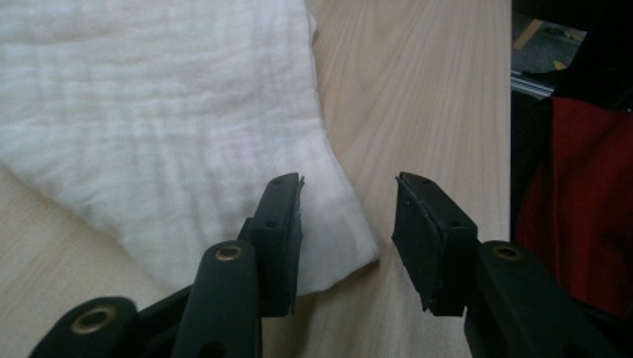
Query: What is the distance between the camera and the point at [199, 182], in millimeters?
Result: 119 millimeters
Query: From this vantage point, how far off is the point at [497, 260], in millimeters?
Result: 65 millimeters
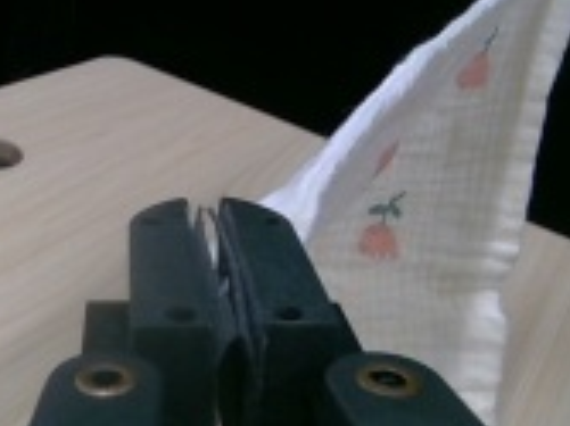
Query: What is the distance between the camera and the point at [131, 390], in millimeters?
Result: 67 millimeters
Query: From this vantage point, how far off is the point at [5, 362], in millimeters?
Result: 349 millimeters
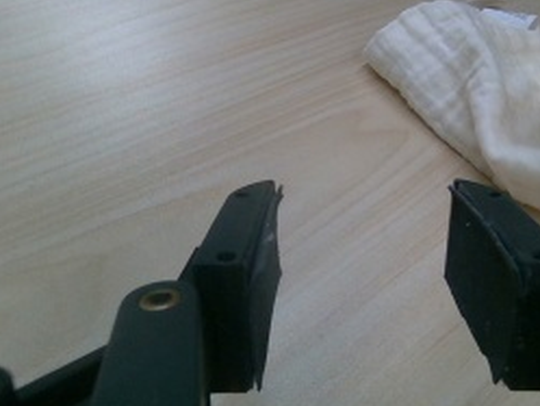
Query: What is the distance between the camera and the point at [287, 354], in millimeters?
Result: 148 millimeters
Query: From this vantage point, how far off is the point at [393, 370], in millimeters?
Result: 147 millimeters
